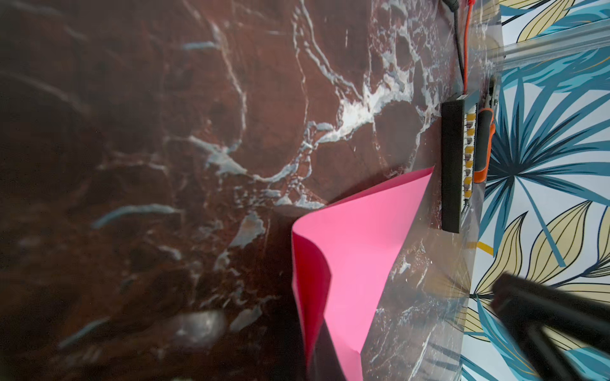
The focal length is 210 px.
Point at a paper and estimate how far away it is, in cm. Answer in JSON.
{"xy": [350, 266], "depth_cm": 12.2}
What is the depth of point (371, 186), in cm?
13.5
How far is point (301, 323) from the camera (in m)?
0.075
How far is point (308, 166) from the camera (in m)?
0.095
